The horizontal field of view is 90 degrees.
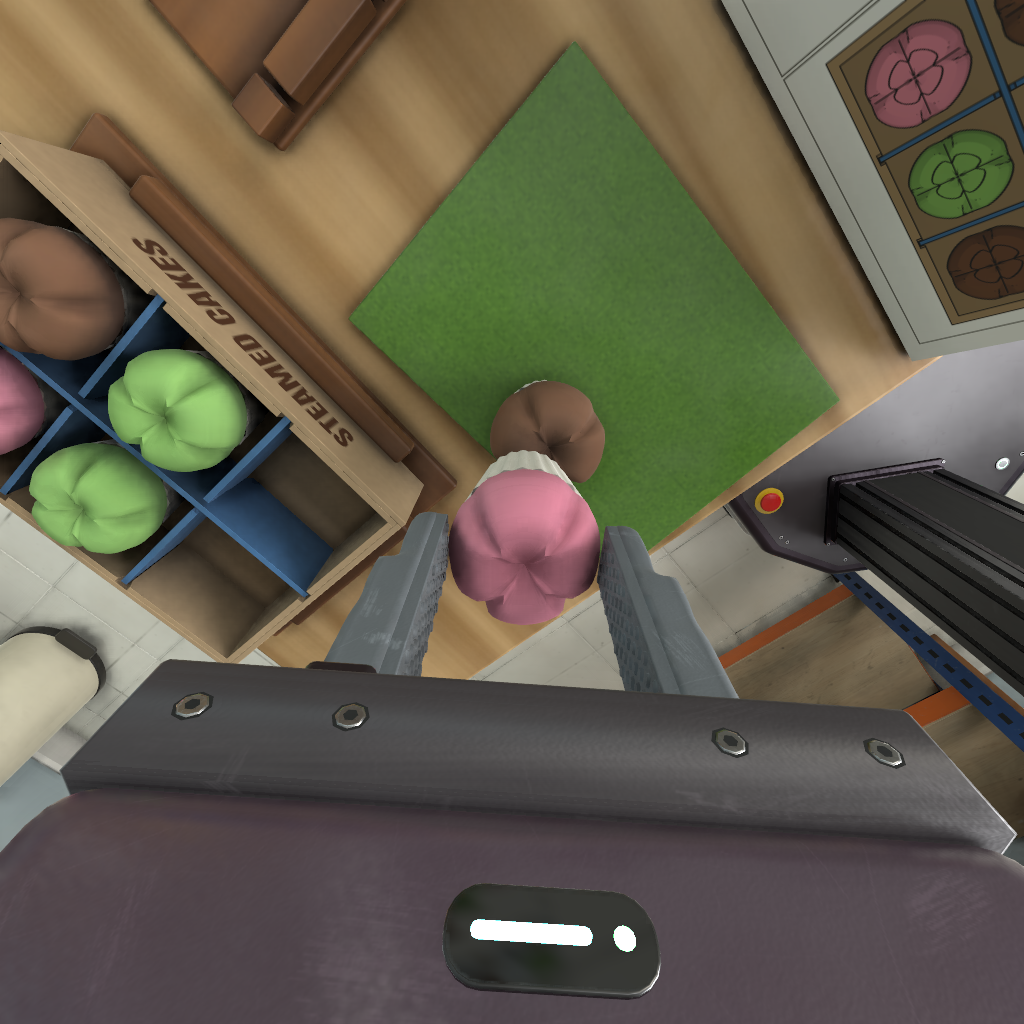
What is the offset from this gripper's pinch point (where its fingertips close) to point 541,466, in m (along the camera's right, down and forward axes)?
(0.006, -0.026, 0.008)

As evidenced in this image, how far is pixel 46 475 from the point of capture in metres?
0.21

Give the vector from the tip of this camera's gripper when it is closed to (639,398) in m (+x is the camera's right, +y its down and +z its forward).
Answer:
(0.062, -0.070, 0.102)

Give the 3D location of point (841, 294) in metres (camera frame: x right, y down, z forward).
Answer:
(0.159, -0.105, 0.247)

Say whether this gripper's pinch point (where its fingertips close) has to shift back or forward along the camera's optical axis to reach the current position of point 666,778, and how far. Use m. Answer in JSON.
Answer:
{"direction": "back", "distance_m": 0.101}

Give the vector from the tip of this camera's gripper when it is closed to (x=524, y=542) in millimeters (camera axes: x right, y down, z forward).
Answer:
(0, -2, -17)

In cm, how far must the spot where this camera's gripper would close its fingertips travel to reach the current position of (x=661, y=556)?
111.5

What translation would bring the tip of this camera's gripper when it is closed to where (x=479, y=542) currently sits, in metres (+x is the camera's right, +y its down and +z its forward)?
(-0.013, -0.002, -0.014)

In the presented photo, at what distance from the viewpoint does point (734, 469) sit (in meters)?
0.28

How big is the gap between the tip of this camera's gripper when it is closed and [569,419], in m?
0.07

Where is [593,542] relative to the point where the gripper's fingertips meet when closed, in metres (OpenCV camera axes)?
(0.021, -0.002, -0.010)

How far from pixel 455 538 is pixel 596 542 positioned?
0.04m

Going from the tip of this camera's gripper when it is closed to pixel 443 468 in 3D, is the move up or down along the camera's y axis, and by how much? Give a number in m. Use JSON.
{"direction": "up", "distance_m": 0.035}

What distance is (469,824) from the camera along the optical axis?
5.5cm

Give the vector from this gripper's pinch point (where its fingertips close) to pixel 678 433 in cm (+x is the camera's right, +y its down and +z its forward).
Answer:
(8.5, -5.3, 10.9)

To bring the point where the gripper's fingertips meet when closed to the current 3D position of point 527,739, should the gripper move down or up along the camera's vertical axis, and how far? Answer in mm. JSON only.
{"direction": "down", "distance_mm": 18}

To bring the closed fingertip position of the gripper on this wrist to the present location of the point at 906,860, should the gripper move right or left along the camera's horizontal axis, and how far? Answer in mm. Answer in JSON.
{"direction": "right", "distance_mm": 38}

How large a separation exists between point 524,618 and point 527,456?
0.06 meters

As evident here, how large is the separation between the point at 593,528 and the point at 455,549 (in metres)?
0.04

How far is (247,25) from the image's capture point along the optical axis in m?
0.20
